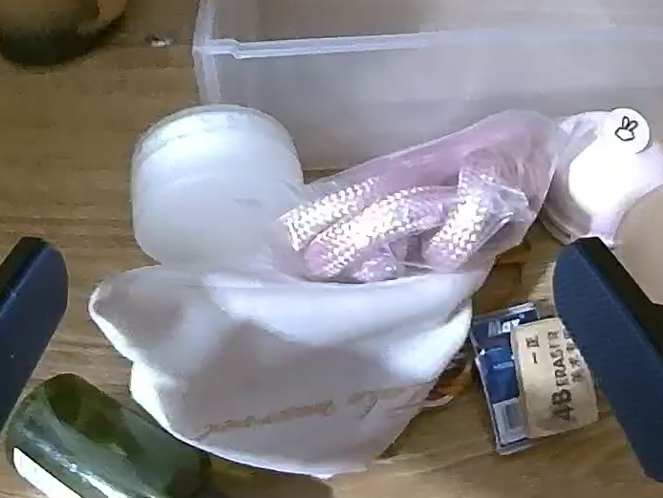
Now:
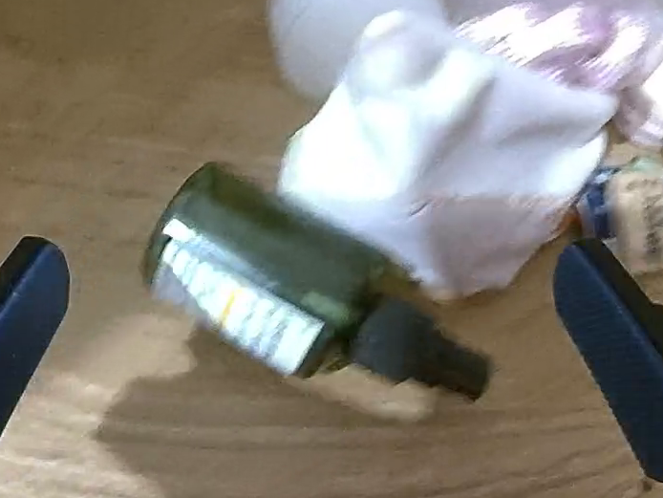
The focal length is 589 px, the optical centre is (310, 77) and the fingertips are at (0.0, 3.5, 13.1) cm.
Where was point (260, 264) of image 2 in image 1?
[77, 474]
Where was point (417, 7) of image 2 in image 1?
[262, 187]
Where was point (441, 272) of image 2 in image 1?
[282, 466]
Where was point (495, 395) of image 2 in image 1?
out of view
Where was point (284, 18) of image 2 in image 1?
[136, 214]
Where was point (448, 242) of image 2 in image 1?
[269, 448]
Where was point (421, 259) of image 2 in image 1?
[251, 459]
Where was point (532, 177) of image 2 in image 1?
[361, 378]
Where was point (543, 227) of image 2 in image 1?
[395, 416]
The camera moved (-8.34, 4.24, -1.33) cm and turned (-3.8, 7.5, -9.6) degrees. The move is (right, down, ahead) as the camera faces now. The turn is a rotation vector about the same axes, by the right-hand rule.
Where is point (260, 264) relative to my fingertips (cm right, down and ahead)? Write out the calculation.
In image 1: (77, 474)
Lens distortion: too large to triangulate
Estimated depth ≈ 13.2 cm
Right of the camera ≈ -1.2 cm
Down from the camera ≈ 4.4 cm
Offset = (right, down, depth) − fingertips = (-1.2, 4.4, 13.2) − (0.0, 3.5, 13.1) = (-1.2, 0.9, 0.1) cm
Is that point where the fingertips would close? yes
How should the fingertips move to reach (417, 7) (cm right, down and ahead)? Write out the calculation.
In image 1: (262, 187)
Lens distortion: small
Corrected for the turn = (262, 187) rotated by (3.8, -7.5, 9.6) degrees = (170, 133)
Parallax in x = 170 − 417 = -247 px
Pixels from centre = 170 − 310 = -140 px
Depth = (focal length × move right − pixels from centre × move ahead) ÷ parallax = (589 × (-8.34) − (-140) × (-1.33)) ÷ (-247) = (-4912.26 − 186.2) ÷ (-247) = -5098.46 ÷ (-247) = 20.6 cm
Right of the camera = (x − centre x) × depth ÷ focal length = (417 − 310) × 20.6 ÷ 589 = 3.7 cm
Down from the camera = (y − centre y) × depth ÷ focal length = (7 − 77) × 20.6 ÷ 589 = -2.4 cm
Offset = (right, down, depth) − fingertips = (3.7, -2.4, 20.6) − (0.0, 3.5, 13.1) = (3.7, -5.9, 7.5) cm
Is that point where the fingertips would close? no
